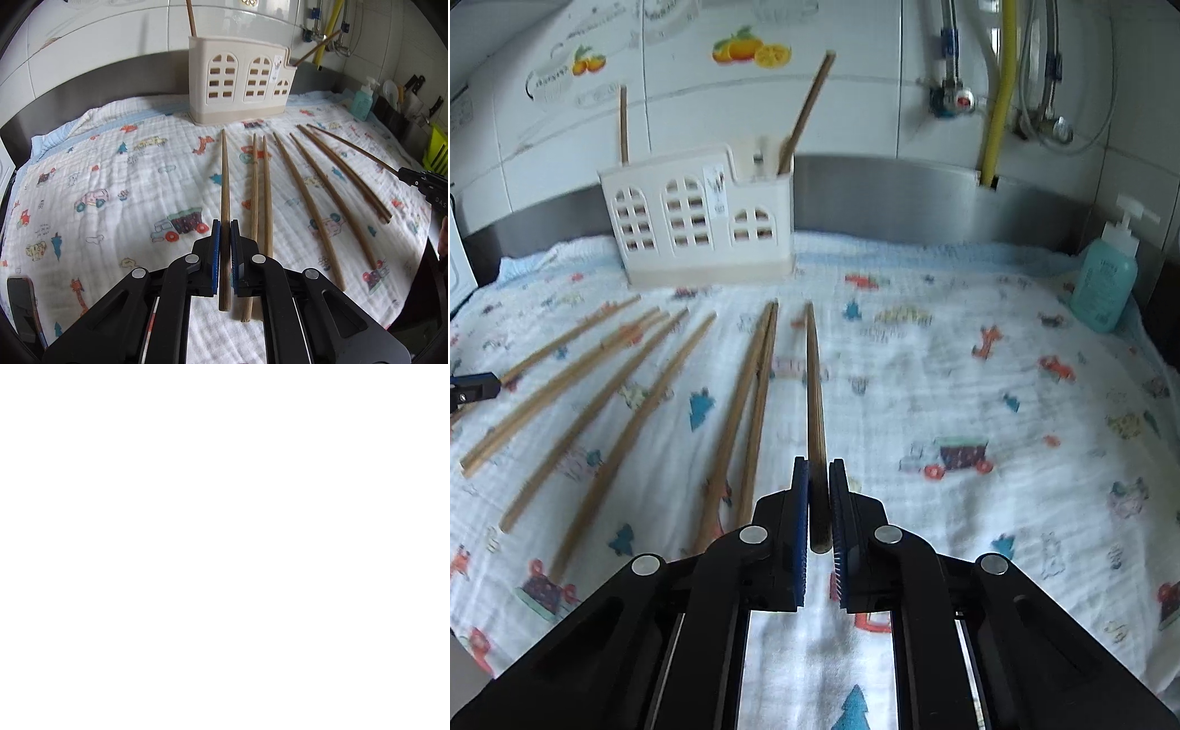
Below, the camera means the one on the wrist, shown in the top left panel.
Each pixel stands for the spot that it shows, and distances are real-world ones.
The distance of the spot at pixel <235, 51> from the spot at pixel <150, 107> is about 19.1 centimeters.
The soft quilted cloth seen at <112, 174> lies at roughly 18.4 centimeters from the camera.
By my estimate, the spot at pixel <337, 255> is 13.8 centimeters from the camera.
